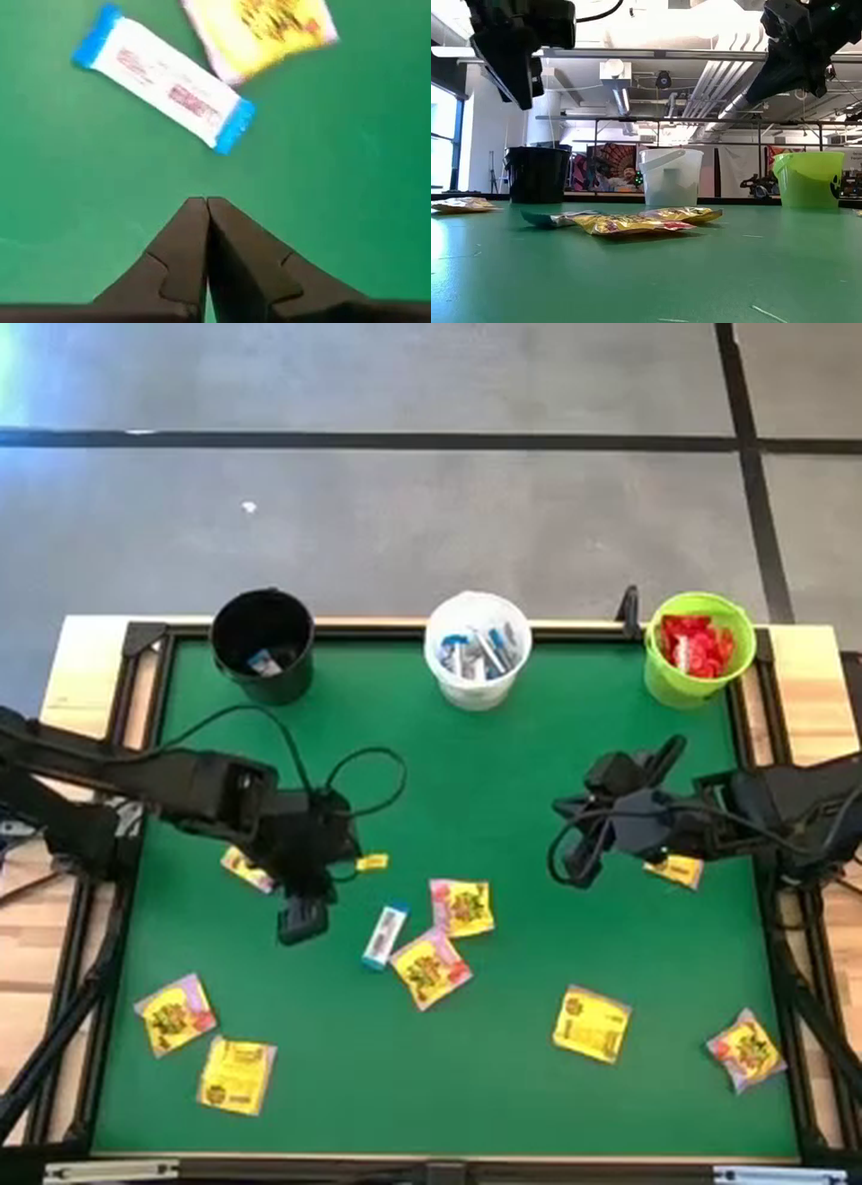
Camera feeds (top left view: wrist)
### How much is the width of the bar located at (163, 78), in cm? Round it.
approximately 3 cm

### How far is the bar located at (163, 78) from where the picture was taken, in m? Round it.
approximately 0.22 m

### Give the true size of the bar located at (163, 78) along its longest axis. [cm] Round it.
approximately 10 cm

